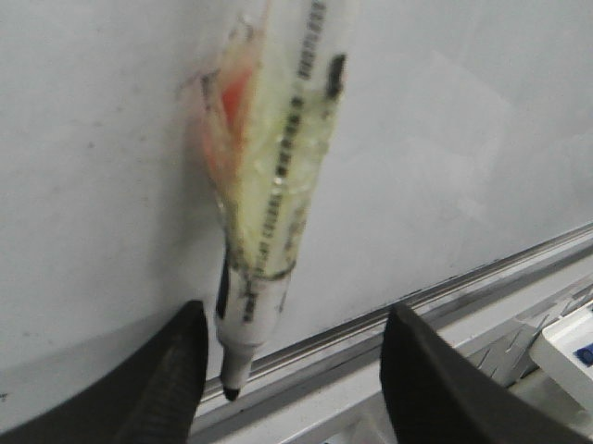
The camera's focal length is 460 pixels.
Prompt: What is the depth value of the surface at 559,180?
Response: 220 millimetres

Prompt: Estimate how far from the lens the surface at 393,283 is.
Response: 180 millimetres

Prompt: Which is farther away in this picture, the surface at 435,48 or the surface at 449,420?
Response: The surface at 435,48

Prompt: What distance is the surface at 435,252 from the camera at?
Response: 186 millimetres

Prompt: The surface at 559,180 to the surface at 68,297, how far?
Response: 215 millimetres

